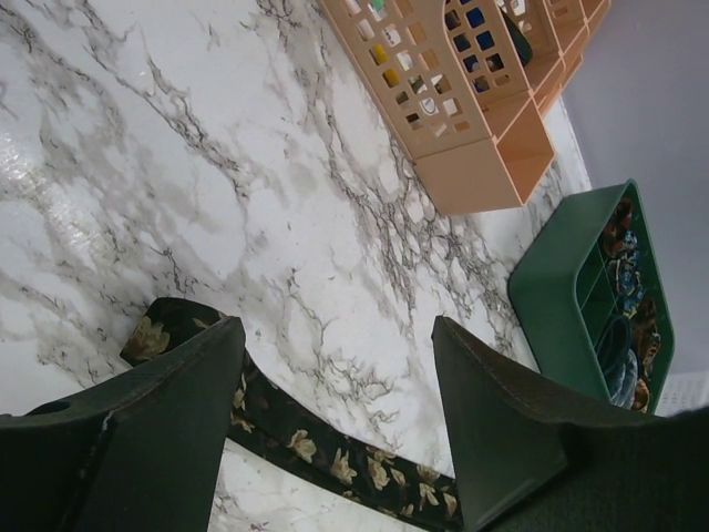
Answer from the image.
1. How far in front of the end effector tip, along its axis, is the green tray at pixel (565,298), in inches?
approximately 7.4in
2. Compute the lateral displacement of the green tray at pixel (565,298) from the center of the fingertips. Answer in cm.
right 22.4cm
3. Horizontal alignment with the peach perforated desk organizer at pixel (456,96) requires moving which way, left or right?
right
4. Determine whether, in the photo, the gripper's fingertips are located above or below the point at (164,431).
above
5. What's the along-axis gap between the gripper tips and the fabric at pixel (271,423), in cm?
approximately 3.1cm
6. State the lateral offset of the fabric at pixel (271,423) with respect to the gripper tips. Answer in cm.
left 5.3cm
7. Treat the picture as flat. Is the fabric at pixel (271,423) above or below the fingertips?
below
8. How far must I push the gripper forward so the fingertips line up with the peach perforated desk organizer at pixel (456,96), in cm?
approximately 23.6cm
